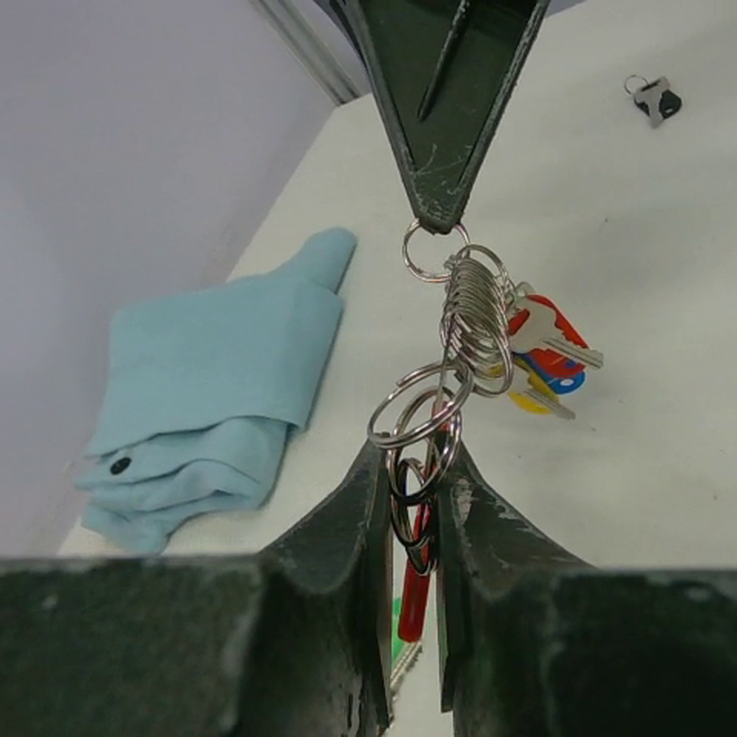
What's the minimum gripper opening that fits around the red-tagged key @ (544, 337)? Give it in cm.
2.1cm
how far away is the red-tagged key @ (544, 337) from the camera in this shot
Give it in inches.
9.1in
